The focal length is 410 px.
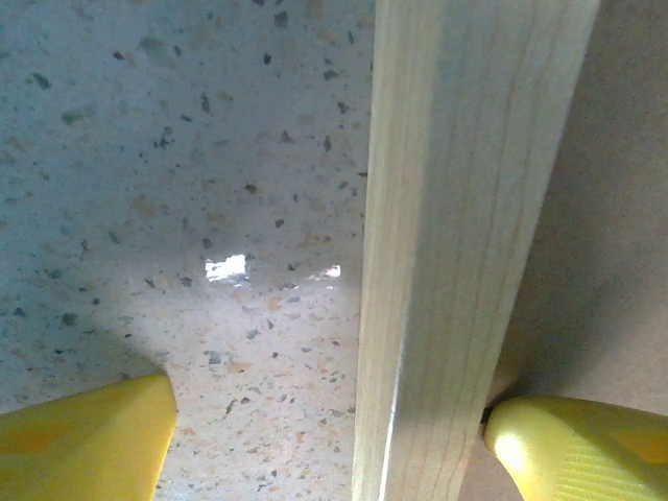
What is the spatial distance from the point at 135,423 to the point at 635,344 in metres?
0.12

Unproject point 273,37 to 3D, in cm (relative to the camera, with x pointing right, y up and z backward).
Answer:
(-0.9, 3.2, -6.0)

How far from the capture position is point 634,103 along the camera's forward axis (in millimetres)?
69

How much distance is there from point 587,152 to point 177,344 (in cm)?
8.8

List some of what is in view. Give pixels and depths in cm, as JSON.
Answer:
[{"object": "backing board", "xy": [616, 261], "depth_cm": 8.6}]

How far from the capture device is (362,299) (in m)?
0.09

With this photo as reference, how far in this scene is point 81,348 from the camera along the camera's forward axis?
82 mm

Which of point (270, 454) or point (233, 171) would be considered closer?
point (233, 171)

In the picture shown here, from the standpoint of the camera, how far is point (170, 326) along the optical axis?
0.08m

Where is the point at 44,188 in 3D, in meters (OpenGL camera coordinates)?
(-0.047, 0.010, -0.065)

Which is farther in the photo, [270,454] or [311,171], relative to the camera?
[270,454]

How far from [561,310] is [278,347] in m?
0.06

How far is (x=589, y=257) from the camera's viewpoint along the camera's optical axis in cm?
8.4

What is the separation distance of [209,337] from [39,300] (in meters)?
0.03

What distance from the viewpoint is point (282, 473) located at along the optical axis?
11.5 centimetres

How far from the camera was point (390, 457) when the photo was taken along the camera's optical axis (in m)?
0.08

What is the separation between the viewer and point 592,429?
0.219 ft
